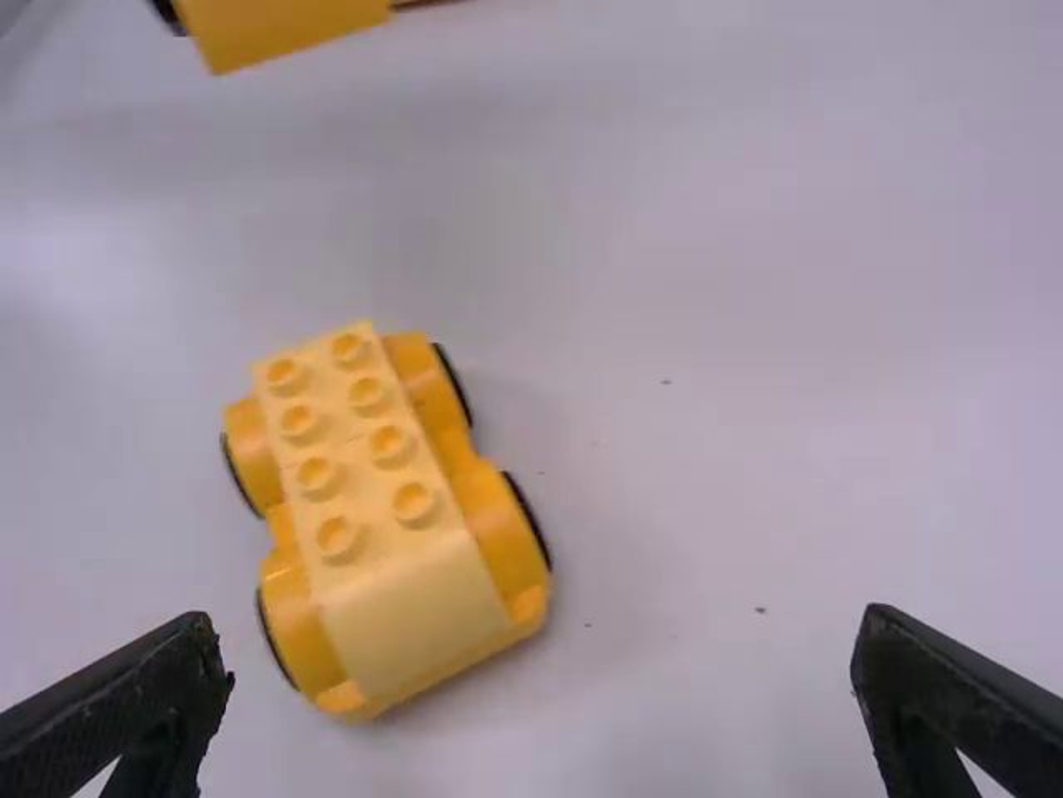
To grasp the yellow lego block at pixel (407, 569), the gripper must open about 2.0 inches.
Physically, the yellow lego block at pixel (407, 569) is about 3.4 inches in length.
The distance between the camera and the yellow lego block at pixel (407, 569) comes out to 5.0 inches.
